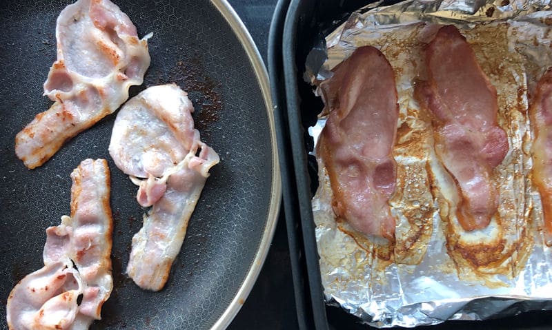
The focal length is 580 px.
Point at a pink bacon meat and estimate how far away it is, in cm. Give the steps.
Pixel: (163, 173)
Opposite edges: (159, 289), (161, 86)
Size in the image = sqrt((161 - 159)^2 + (289 - 86)^2) = 203 px
Physical size ≈ 13.0 cm
Depth = focal length * physical size / size in the image = 580 * 13.0 / 203 = 37.1 cm
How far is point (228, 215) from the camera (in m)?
0.370
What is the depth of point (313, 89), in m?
0.335
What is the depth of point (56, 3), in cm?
38.4
